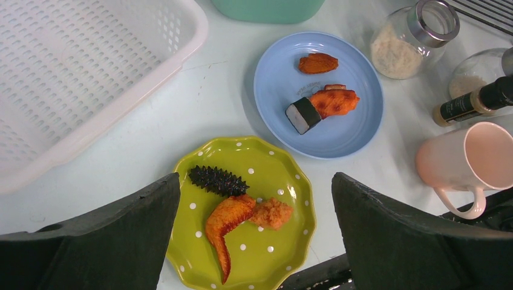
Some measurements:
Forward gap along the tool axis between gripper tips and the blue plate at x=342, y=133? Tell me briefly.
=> The blue plate at x=342, y=133: 182mm.
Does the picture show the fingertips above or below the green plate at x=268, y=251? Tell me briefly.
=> In the picture, the fingertips are above the green plate at x=268, y=251.
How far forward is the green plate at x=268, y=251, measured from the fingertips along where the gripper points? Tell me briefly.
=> About 27mm, forward only.
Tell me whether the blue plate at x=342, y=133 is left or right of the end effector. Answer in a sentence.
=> I'm going with right.
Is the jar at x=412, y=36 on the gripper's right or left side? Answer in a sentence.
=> I'm going with right.
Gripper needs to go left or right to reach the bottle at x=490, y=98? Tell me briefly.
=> Right!
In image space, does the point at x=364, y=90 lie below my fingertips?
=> No.
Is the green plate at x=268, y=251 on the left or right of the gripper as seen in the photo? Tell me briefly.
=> Right, I think.
